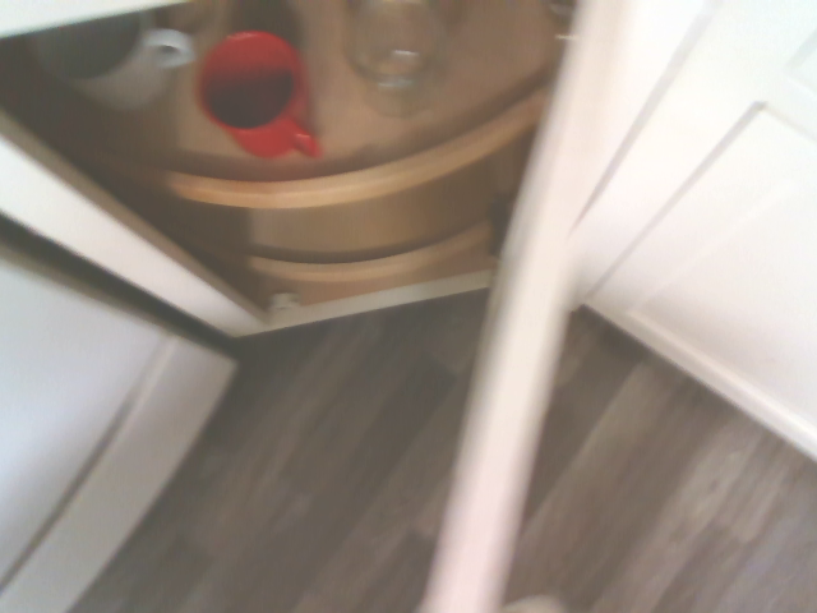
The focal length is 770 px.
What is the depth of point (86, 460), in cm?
79.0
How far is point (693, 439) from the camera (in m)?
1.058
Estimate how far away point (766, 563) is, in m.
1.029
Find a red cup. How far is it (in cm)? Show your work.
Position in the image: (250, 77)
Edges: (240, 32), (266, 156)
Size in the image = sqrt((266 - 240)^2 + (156 - 32)^2) = 127 px
Actual size: about 10.4 cm
Distance from the camera = focal length * actual size / size in the image = 770 * 10.4 / 127 = 63.1 cm
